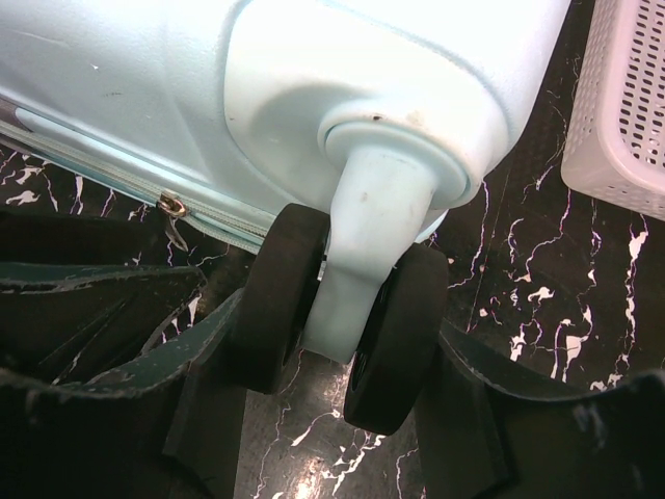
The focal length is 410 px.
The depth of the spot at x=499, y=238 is 34.0 centimetres.
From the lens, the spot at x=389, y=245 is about 10.2 centimetres away.
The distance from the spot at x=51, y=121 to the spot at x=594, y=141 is 29.8 centimetres.
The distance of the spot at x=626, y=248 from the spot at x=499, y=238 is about 11.6 centimetres.
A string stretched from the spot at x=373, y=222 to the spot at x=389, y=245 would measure 0.7 centimetres.
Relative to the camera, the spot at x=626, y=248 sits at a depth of 34.9 centimetres.
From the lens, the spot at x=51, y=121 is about 16.2 centimetres away.
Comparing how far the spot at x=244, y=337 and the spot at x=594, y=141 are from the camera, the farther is the spot at x=594, y=141.
